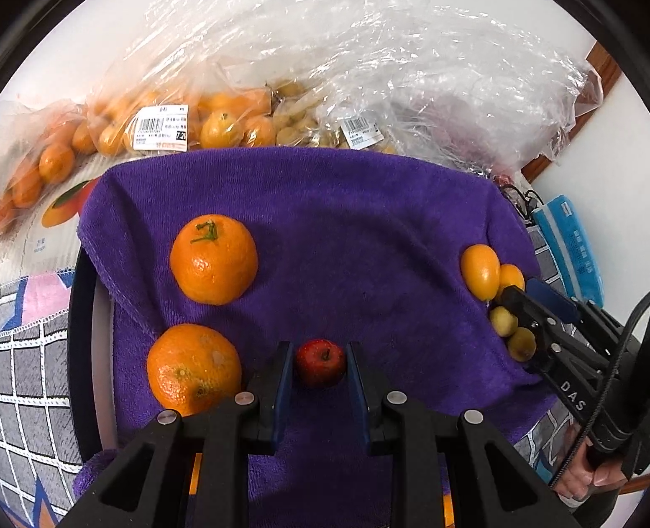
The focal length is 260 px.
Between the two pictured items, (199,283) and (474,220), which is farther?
(474,220)

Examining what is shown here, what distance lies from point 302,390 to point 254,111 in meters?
0.197

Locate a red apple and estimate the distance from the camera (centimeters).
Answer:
(321,363), 10.5 centimeters

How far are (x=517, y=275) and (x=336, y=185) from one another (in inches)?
6.08

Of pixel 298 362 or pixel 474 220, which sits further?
pixel 474 220

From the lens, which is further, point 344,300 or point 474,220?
point 474,220

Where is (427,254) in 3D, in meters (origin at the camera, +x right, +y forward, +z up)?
(0.070, 0.166, 0.007)

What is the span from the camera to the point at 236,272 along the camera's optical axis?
108 millimetres

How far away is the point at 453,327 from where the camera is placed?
0.153 metres

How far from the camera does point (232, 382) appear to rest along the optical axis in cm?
9.0

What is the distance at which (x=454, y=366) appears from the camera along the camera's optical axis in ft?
0.462

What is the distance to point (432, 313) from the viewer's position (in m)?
0.153

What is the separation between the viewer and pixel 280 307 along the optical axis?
0.131 meters

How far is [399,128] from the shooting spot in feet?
0.629

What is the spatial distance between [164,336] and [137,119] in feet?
0.576

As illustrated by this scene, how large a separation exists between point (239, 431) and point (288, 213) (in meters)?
0.128

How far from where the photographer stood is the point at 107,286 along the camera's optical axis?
0.089 metres

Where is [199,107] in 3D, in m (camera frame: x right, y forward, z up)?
(-0.093, 0.152, 0.121)
